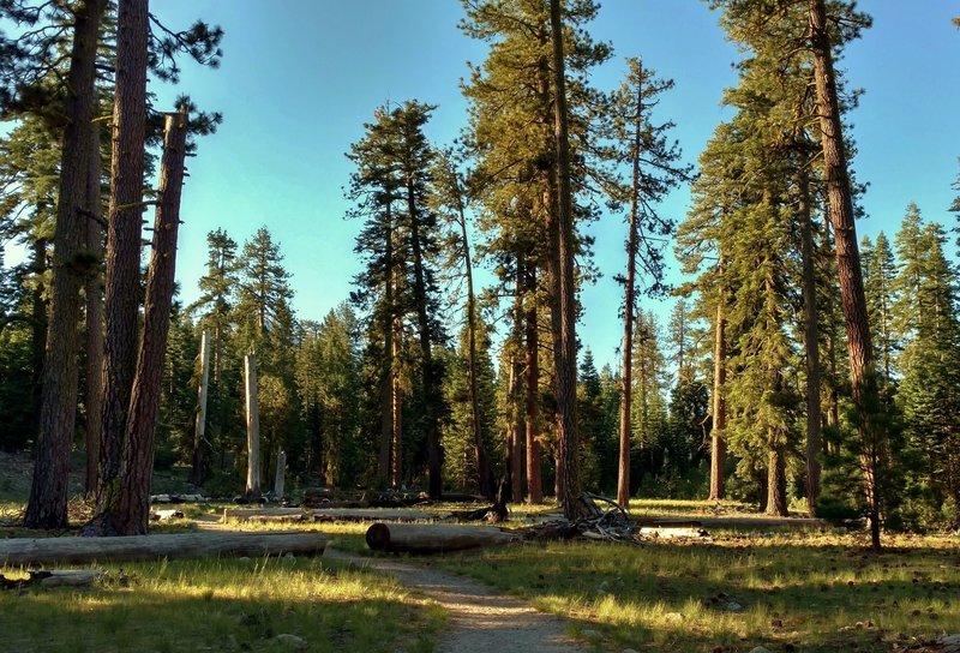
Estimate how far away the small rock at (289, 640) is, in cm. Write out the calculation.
Edge pixels: (277, 635), (306, 647)
Actual size ≈ 27.5 cm
Size in the image = √((306 − 277)² + (647 − 635)²) = 31 px
Focal length ≈ 650 px
Distance from the camera = focal length × actual size / size in the image = 650 × 27.5 / 31 = 576.6 cm
